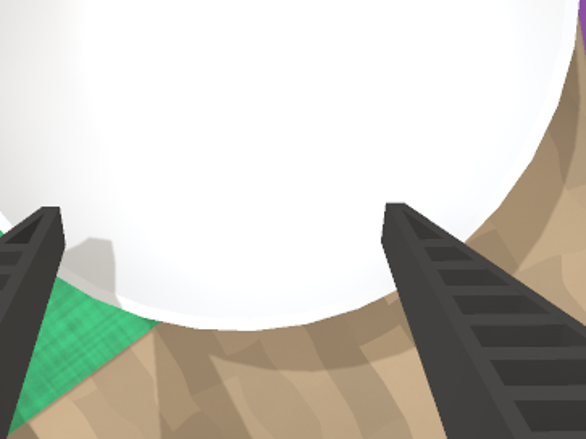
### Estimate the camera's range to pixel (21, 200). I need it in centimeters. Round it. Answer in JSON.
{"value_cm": 15}

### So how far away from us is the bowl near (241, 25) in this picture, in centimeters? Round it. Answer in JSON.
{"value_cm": 17}

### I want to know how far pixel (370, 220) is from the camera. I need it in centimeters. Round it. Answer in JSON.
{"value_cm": 17}

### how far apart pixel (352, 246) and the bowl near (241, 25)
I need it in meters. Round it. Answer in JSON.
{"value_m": 0.07}

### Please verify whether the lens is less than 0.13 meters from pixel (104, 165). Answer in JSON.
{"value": false}

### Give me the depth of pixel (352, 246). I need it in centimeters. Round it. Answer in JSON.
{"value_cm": 17}

